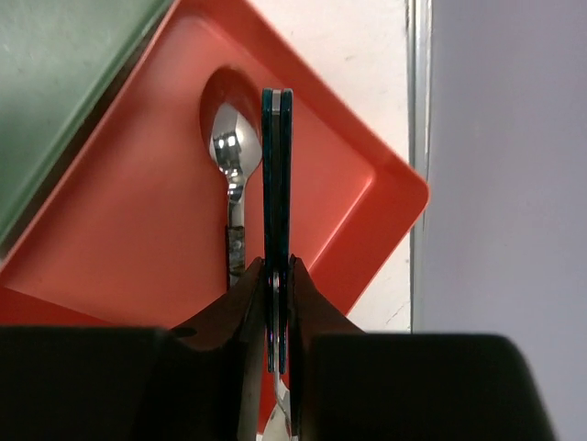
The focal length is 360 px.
What distance along the pointing axis separates the jaws from the red-orange tray seen at (138, 220)? [inches] approx. 2.4 in
sideways move needed to align with the red-orange tray seen at (138, 220)? [inches] left 3.6 in
whats the distance gripper tips -> the spoon seen at (227, 152)
[inches] approx. 3.7 in
my fingertips and the teal-handled utensil seen at (276, 165), less than 0.9 in apart? True or false? false
